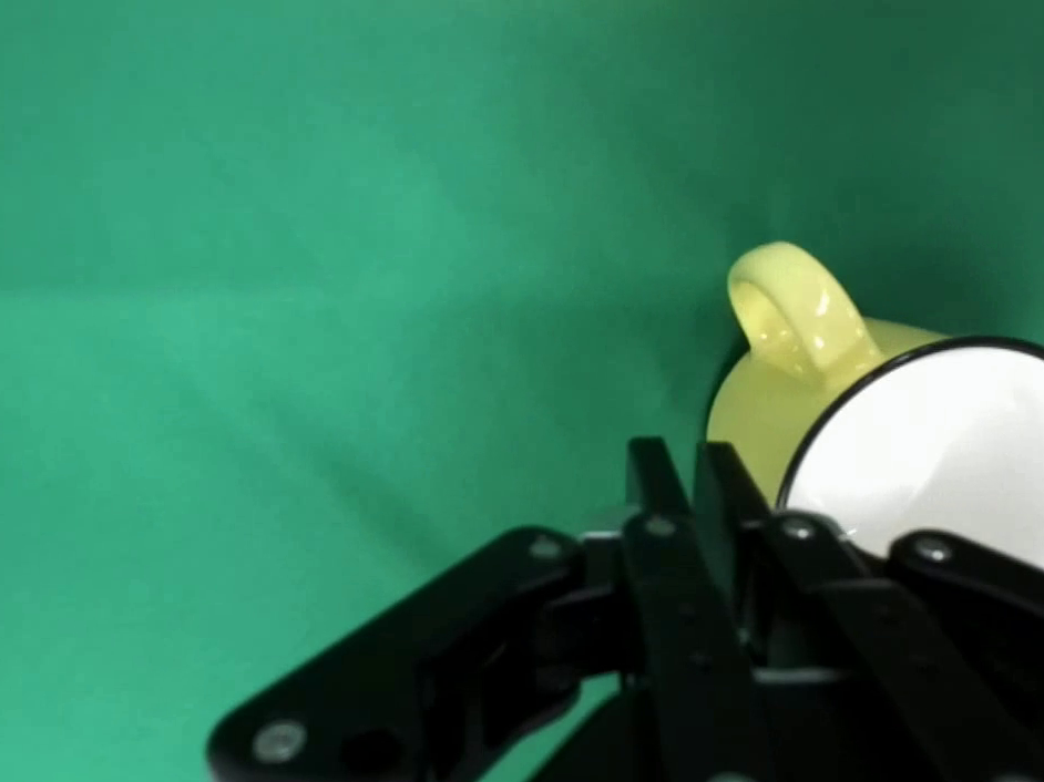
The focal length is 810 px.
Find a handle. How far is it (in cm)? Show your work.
Position in the image: (799, 319)
Edge pixels: (751, 251), (841, 386)
Span in the image = √((841 - 751)² + (386 - 251)²) = 162 px
Physical span ≈ 4.4 cm
Depth = focal length × physical span / span in the image = 810 × 4.4 / 162 = 22.0 cm
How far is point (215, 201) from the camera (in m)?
0.256
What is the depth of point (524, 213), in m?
0.264
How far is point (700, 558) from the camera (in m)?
0.118
